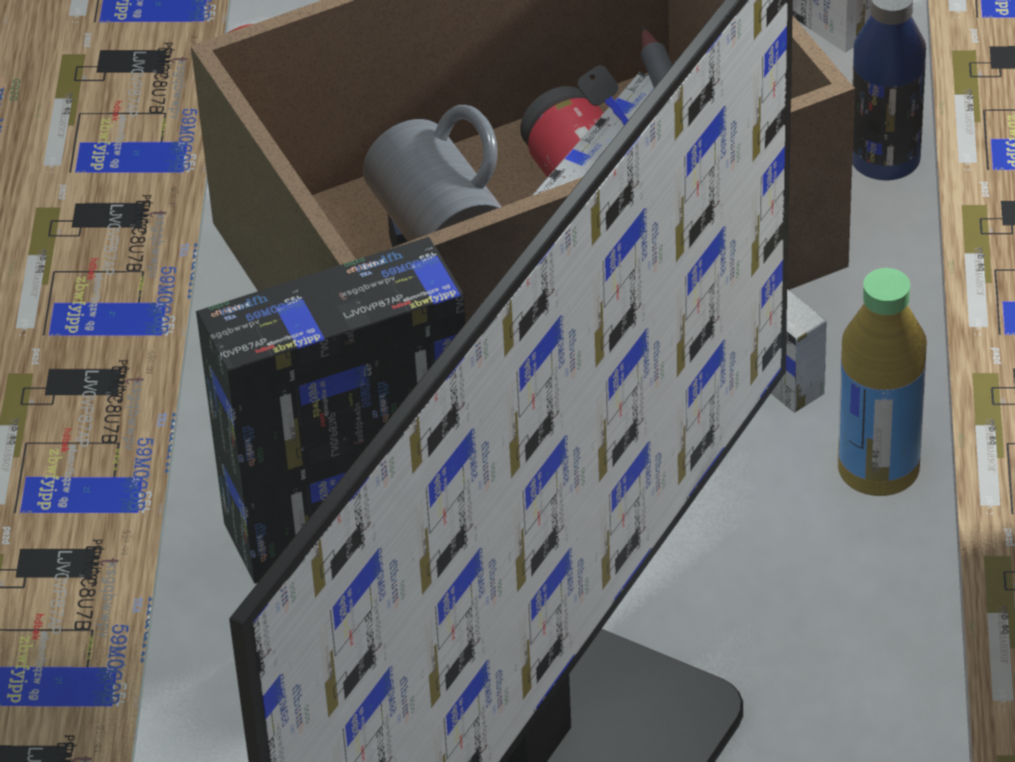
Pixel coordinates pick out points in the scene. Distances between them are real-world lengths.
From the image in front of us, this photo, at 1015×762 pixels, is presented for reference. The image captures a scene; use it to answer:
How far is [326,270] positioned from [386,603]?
43.3 cm

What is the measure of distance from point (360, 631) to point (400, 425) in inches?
4.84

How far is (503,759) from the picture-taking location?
2408 mm

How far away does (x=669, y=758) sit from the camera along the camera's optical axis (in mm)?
2507

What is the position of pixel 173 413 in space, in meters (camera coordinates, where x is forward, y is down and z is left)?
(3.679, 0.030, 0.309)

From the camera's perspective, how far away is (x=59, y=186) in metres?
3.898

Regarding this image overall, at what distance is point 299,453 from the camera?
2.565 metres

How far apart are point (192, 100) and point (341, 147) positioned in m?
1.132

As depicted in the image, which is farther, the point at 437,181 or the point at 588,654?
the point at 437,181

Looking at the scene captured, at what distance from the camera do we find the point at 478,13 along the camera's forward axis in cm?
284.5

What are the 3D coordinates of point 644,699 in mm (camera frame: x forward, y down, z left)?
(2540, 204, -88)

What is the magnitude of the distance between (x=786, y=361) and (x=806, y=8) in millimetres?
451

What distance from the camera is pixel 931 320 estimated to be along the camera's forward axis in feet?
9.122

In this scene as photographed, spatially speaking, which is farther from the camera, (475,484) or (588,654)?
(588,654)

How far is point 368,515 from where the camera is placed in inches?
82.51

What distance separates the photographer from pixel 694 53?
2288 mm

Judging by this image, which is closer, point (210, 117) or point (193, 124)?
point (210, 117)
